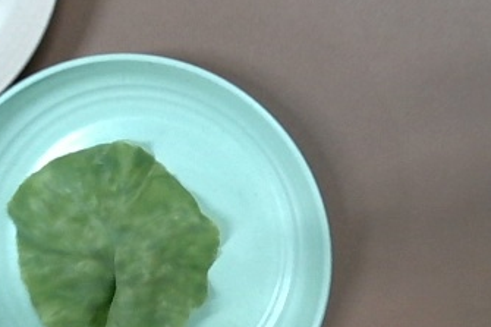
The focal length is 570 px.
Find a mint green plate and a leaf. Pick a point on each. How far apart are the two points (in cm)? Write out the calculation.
Mint green plate: pixel (214, 138), depth ≈ 28.8 cm
Leaf: pixel (116, 241), depth ≈ 28.0 cm
Gap in the image plane ≈ 7.0 cm
Depth gap = 28.8 − 28.0 = 0.8 cm
Total distance = √(gap in the image plane² + depth gap²) = √(7.0² + 0.8²) = 7.0 cm
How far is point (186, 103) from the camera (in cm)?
28.4
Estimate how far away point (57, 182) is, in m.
0.286
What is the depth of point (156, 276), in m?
0.275
